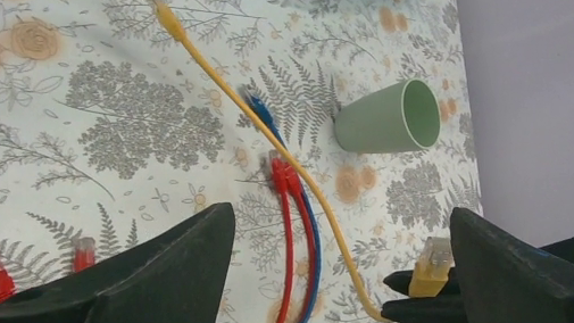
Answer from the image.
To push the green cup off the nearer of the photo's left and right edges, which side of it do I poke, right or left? left
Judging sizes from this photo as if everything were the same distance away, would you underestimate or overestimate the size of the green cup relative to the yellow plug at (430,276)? underestimate
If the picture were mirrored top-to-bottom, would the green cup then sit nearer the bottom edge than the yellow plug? yes
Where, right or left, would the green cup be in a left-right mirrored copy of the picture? left
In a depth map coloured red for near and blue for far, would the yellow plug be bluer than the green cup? no
